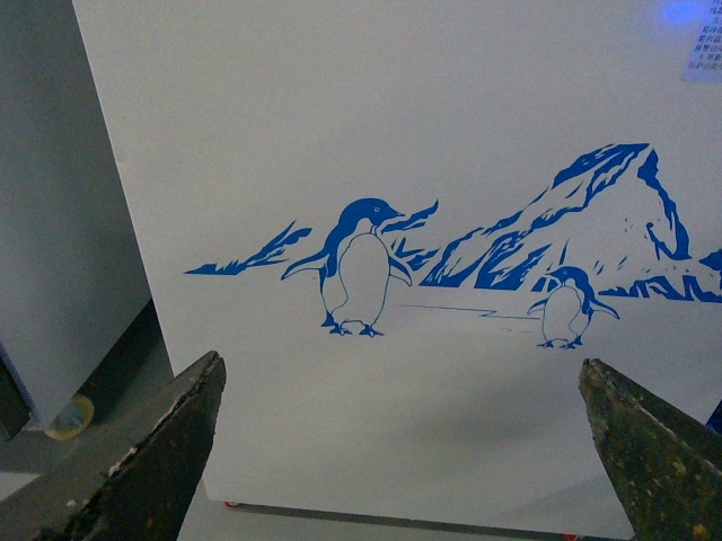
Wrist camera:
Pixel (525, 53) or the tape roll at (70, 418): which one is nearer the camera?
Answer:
pixel (525, 53)
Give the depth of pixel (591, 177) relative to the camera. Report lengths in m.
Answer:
approximately 0.313m
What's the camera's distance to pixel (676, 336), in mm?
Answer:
approximately 375mm
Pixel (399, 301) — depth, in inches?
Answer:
approximately 14.9in
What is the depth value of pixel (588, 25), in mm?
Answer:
approximately 267mm
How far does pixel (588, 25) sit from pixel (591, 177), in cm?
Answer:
approximately 9.7cm
